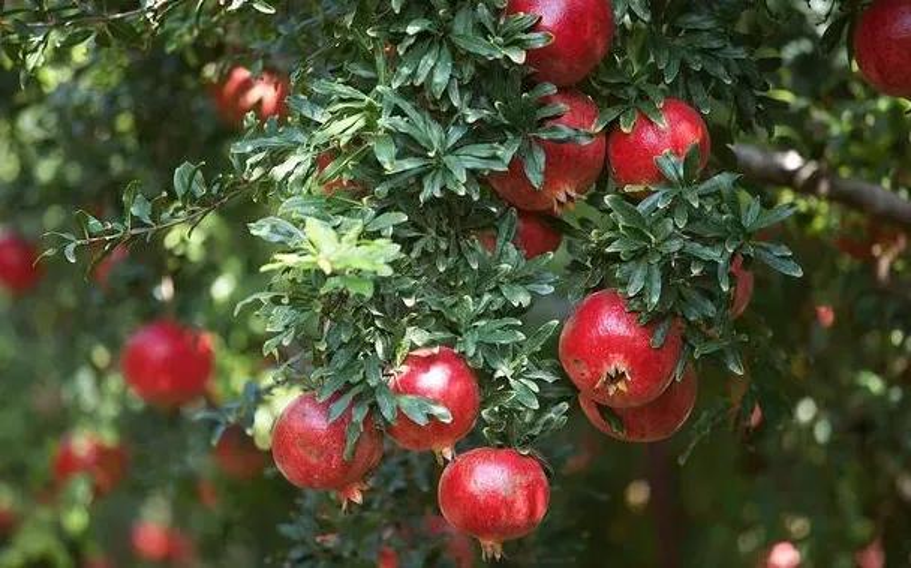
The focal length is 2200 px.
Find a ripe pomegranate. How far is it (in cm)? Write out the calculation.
Pixel: (616, 352)
Opposite edges: (568, 319), (666, 387)
Apparent size = √((666 - 568)² + (387 - 319)²) = 119 px
Physical size ≈ 8.2 cm
Depth = focal length · physical size / apparent size = 2200 · 8.2 / 119 = 151.6 cm
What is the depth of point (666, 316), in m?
1.534
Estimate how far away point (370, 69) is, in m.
1.556
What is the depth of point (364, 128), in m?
1.504
